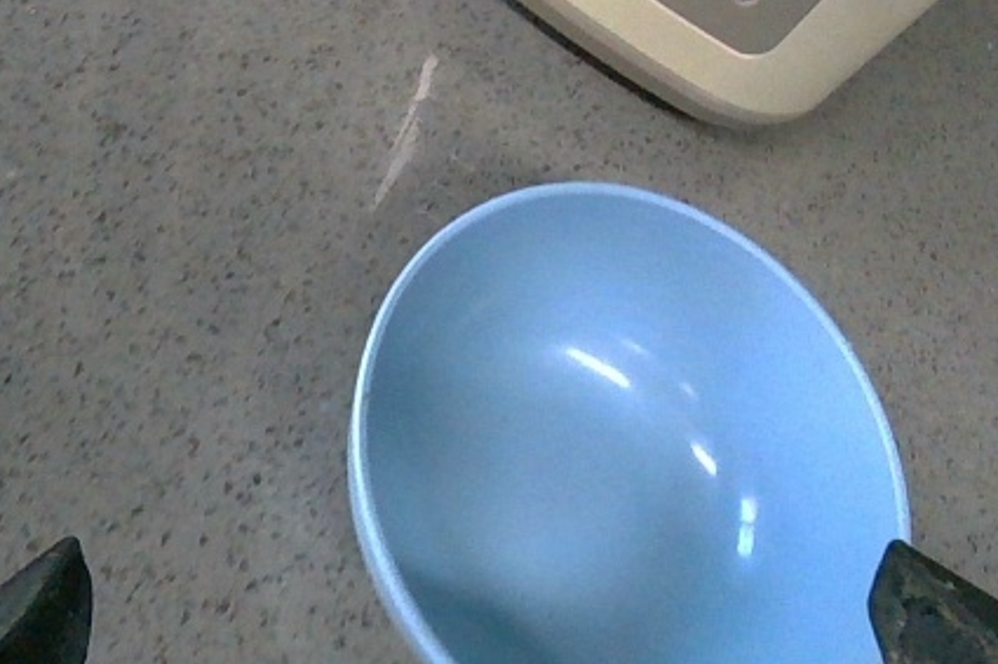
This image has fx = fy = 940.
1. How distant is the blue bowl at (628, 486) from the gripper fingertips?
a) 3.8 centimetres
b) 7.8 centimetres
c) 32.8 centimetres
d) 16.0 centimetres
d
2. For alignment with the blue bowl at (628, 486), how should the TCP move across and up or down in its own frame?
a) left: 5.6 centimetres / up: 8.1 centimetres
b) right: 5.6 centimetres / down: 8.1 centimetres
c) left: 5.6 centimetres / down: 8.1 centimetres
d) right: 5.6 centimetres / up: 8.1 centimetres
b
